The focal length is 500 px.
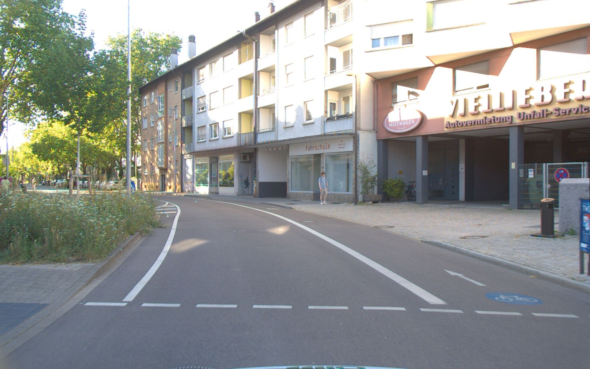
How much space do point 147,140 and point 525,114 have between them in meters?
51.9

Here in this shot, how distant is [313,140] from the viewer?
107 ft

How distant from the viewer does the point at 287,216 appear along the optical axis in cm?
2096

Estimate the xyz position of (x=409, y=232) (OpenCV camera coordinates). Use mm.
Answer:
(3528, 1578, 15983)

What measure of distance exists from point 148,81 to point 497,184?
48034mm

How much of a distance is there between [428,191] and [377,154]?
15.1ft

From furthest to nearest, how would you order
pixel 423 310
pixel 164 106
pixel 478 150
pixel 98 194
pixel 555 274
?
1. pixel 164 106
2. pixel 478 150
3. pixel 98 194
4. pixel 555 274
5. pixel 423 310

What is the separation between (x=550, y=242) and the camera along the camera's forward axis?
479 inches

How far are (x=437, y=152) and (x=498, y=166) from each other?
3916 millimetres

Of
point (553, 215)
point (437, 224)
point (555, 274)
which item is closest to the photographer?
point (555, 274)

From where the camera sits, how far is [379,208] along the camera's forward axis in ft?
80.5

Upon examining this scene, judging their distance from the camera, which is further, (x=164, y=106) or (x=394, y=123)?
(x=164, y=106)

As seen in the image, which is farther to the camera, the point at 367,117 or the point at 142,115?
the point at 142,115

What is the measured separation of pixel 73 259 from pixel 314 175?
82.0 feet

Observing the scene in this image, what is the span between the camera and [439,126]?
83.9ft

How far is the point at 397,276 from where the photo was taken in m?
9.15

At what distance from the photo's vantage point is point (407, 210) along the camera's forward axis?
2296cm

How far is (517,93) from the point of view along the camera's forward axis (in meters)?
21.9

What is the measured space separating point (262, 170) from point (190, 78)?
1949 centimetres

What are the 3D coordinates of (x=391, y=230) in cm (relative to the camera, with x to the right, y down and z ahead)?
(309, 159, 1673)

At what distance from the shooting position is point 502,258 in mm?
10868

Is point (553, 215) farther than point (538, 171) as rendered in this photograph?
No

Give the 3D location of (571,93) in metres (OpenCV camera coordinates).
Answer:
(10.89, -3.35, 19.92)
